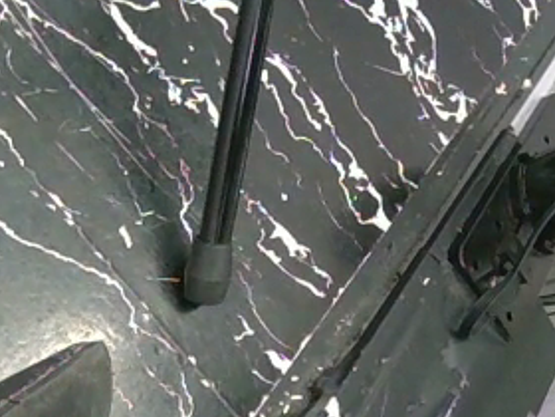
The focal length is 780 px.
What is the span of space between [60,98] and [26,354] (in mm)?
98

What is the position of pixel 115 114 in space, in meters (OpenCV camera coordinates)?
(-0.063, -0.037, 0.319)

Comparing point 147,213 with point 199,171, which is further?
point 199,171

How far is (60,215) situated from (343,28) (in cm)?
20.3

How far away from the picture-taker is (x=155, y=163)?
32.4 cm

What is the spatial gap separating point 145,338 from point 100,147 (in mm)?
76

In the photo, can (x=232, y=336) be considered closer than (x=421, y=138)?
Yes

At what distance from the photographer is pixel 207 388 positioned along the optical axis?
1.018 ft

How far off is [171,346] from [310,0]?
0.203 m

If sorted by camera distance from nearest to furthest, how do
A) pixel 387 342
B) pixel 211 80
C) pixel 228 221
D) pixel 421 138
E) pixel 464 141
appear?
pixel 228 221 → pixel 211 80 → pixel 387 342 → pixel 421 138 → pixel 464 141

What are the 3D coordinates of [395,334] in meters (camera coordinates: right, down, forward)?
(0.061, 0.065, 0.393)

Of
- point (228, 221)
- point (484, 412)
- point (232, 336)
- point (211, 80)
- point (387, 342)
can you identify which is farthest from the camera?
point (484, 412)

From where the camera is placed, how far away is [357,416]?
363 mm

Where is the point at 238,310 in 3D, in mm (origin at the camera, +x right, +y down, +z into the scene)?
(-16, 44, 331)

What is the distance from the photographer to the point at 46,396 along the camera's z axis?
120 millimetres

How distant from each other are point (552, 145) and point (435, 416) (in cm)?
23.4

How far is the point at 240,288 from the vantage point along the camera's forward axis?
1.099ft

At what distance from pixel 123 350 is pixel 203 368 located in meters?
0.036

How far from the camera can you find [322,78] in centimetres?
40.4

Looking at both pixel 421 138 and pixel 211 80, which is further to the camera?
pixel 421 138

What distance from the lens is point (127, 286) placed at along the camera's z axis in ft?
0.986

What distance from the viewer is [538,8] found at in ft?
1.926

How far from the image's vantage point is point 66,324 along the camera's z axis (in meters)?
0.281
